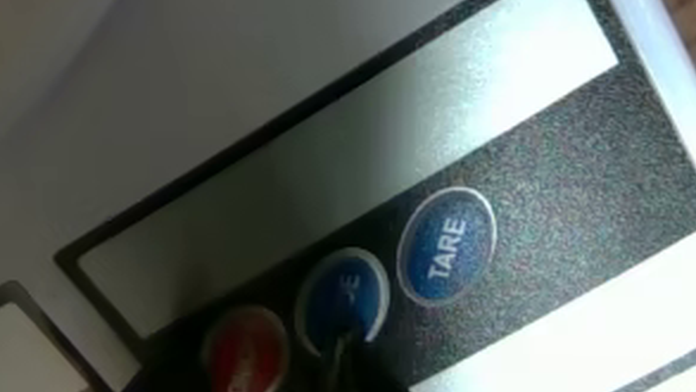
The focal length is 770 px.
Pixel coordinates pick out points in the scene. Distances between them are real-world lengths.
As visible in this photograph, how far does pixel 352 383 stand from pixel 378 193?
21 millimetres

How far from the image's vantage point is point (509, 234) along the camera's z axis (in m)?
0.094

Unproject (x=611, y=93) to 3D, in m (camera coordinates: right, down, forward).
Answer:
(0.029, -0.012, 0.089)

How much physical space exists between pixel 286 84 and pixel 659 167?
4.4 centimetres

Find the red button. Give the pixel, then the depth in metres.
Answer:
(245,362), 0.097 metres

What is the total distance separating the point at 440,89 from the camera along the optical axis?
3.40 inches

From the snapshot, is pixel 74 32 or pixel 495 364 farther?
pixel 495 364

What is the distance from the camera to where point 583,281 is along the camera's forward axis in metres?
0.097

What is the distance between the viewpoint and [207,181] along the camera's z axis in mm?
88

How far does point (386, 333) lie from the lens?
0.320ft

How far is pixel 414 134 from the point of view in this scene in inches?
3.46

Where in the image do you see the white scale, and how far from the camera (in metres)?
(526, 117), 0.089 metres

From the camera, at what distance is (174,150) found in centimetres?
8.6

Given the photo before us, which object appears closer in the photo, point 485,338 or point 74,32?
point 74,32

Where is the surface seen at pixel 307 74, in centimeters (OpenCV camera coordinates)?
(-0.5, -1.3, 8.4)

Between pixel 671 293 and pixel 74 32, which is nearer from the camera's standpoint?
pixel 74 32

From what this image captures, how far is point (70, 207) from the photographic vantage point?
8.7cm

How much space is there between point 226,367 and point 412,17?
0.048 metres

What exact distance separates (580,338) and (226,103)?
0.172ft
